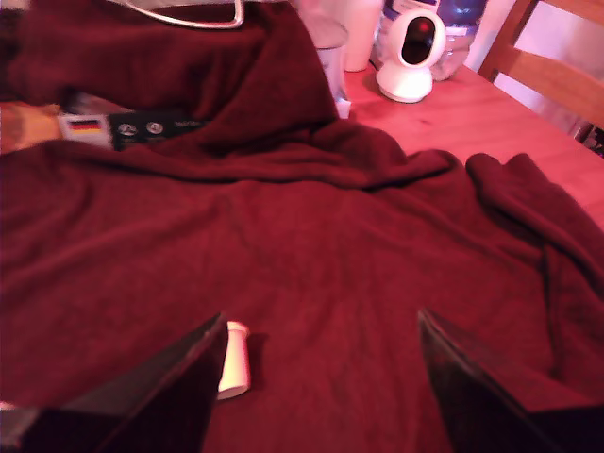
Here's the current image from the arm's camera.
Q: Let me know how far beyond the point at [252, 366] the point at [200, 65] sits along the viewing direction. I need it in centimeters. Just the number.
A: 10.5
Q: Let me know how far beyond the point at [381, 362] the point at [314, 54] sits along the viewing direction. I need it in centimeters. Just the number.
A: 11.0
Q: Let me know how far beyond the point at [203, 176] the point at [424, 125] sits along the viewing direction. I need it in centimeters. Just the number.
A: 15.1
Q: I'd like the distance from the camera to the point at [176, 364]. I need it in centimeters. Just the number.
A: 9.5
